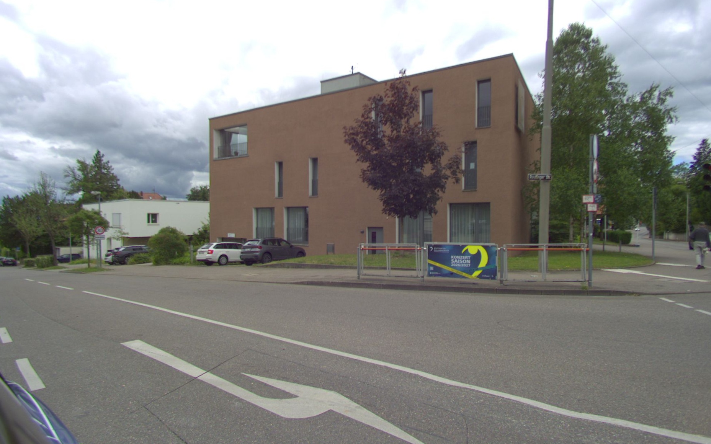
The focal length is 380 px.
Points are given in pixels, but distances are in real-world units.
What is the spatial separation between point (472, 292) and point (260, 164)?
21.9 m

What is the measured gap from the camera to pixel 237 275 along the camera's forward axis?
55.6 feet

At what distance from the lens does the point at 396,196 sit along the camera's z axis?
15585 millimetres

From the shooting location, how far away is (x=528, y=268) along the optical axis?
1314 centimetres

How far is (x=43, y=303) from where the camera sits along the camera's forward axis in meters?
9.96

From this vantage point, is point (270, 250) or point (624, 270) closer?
point (624, 270)

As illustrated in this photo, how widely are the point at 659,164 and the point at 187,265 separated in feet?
88.7

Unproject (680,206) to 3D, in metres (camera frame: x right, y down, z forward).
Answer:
(15.67, -0.75, 18.89)

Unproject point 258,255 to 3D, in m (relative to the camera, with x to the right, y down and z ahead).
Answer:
(-5.29, 1.75, 20.59)

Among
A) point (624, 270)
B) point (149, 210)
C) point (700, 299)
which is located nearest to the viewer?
point (700, 299)

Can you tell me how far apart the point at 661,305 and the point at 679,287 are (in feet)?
8.42

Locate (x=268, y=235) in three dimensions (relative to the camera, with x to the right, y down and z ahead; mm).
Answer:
(-6506, 949, 28417)

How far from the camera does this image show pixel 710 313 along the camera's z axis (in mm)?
6883

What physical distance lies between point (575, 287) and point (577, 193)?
12205 mm

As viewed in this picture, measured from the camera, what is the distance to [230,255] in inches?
951

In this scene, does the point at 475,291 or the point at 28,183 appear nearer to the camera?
the point at 475,291

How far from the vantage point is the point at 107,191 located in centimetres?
7798

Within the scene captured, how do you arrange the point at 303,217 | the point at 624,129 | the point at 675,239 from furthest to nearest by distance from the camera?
1. the point at 675,239
2. the point at 303,217
3. the point at 624,129

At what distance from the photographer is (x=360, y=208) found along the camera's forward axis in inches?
942

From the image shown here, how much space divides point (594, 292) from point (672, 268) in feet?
22.3

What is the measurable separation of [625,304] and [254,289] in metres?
9.31

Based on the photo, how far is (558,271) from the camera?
1285cm

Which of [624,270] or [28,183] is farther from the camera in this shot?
[28,183]
